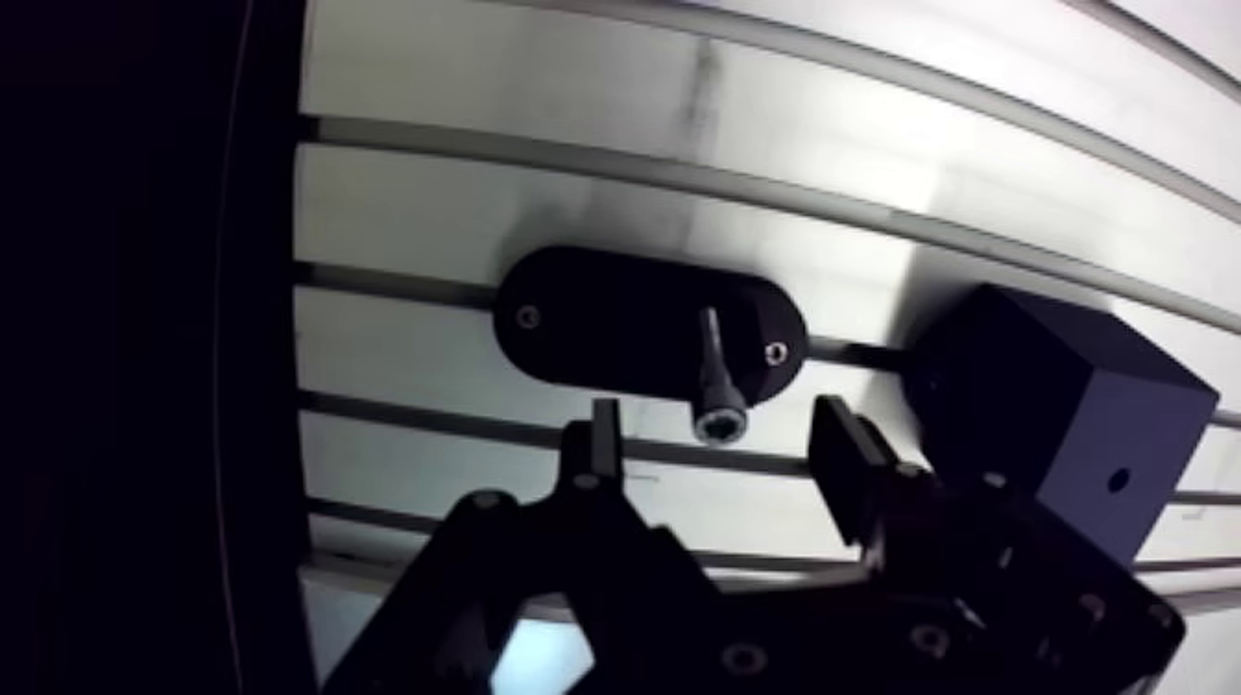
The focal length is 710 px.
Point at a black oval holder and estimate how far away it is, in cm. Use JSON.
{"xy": [610, 329], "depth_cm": 22.2}
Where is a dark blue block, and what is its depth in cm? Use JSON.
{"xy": [1062, 427], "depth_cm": 17.9}
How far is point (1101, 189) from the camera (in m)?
0.214
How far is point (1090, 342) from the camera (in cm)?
18.9
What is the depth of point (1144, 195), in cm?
21.4
